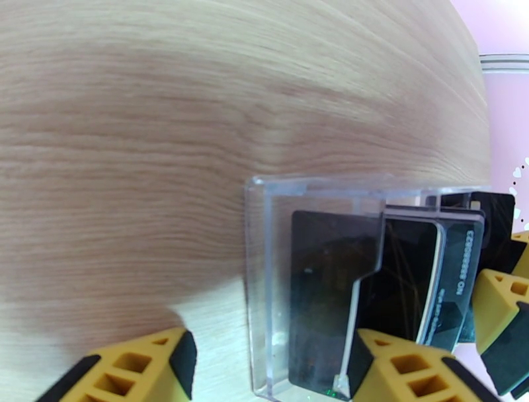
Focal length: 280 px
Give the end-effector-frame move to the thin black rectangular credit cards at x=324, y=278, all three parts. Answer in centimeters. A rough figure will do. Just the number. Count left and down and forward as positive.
(-2, -2, 2)
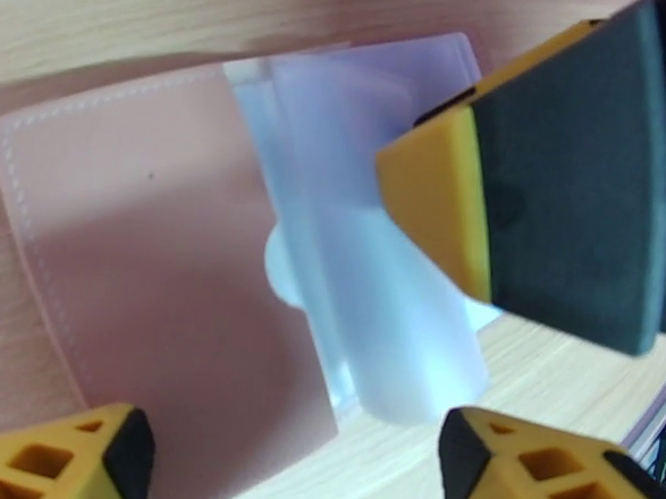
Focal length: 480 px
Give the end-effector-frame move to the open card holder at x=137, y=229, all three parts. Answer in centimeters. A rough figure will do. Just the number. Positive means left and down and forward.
(4, -3, 3)
